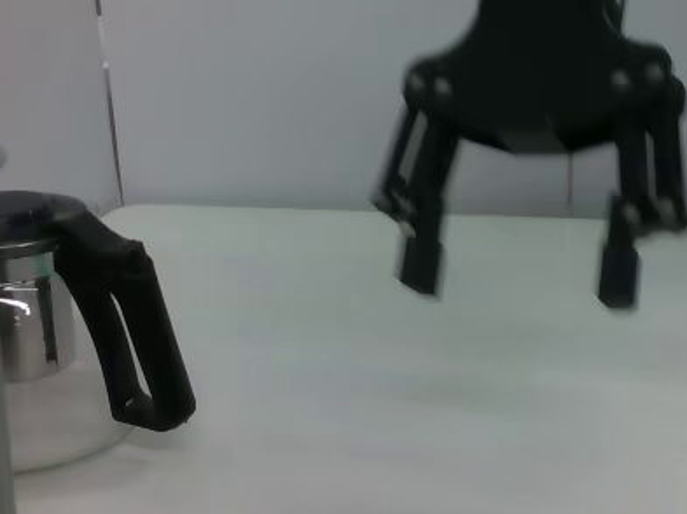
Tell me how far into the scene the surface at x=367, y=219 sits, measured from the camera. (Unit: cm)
About 83.5 centimeters.
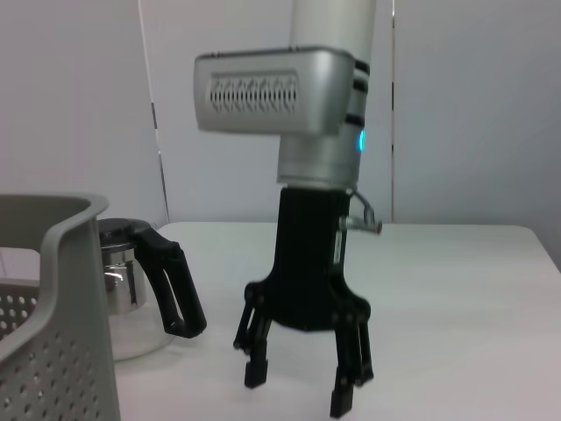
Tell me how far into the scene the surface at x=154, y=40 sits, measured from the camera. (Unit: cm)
About 82.6 centimeters.
